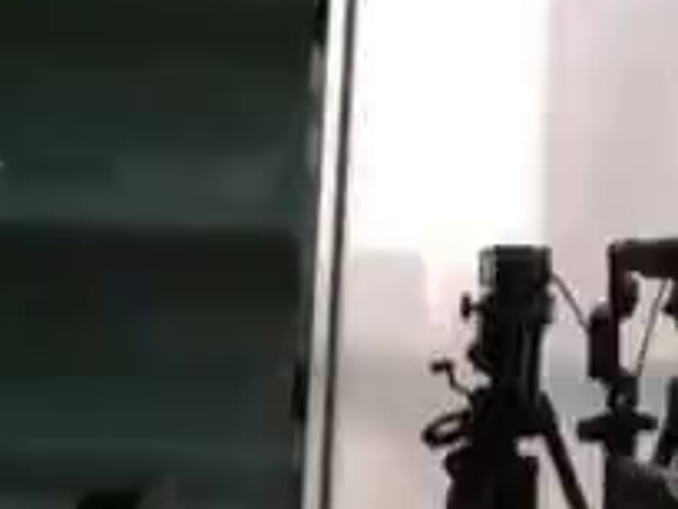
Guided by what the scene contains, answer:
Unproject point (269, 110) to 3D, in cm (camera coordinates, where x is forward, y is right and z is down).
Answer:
(164.8, -10.2, -21.4)

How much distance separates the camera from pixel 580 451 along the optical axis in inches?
57.77

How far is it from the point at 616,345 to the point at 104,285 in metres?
0.73

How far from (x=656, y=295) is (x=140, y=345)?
0.72 metres

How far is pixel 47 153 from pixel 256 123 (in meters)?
0.31

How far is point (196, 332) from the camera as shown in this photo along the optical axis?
5.196ft

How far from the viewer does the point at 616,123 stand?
69.92 inches

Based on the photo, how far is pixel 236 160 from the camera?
164.2 centimetres

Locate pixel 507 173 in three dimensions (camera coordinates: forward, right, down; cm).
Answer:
(175.5, 27.2, -12.9)

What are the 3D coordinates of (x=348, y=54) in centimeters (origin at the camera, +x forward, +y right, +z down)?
(172.8, 1.7, -31.3)

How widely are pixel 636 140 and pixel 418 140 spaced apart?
0.36 meters

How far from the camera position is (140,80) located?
165.4cm

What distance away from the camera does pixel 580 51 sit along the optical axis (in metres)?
1.78

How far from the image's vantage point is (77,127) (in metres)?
1.65

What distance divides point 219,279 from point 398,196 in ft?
1.08

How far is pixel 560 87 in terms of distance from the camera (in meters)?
1.77

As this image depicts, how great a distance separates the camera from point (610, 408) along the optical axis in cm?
132.1
